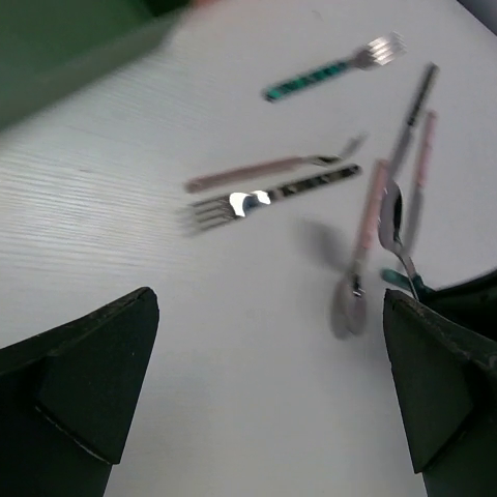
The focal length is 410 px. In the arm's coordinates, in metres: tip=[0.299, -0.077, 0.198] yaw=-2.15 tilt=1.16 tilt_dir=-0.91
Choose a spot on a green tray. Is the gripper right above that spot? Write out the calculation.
Green tray: at (29, 52)
Where the gripper would land: (126, 308)
Error right in the picture ≈ -0.079 m
Error up in the picture ≈ 0.172 m
Picture right, in the arm's axes = (cos(yaw), sin(yaw)) = (cos(-2.15), sin(-2.15)) = (-0.547, -0.837)
Picture up, in the arm's axes = (-sin(yaw), cos(yaw)) = (0.837, -0.547)
Move = error right · picture right + error up · picture up = -0.079 · (-0.547, -0.837) + 0.172 · (0.837, -0.547) = (0.187, -0.028) m
Target = tip + move = (0.299, -0.077) + (0.187, -0.028) = (0.486, -0.105) m
Distance to move = √(0.187² + (-0.028)²) = 0.189 m
Lined up (within 0.02 m)? 0.189 ≥ 0.02, so no
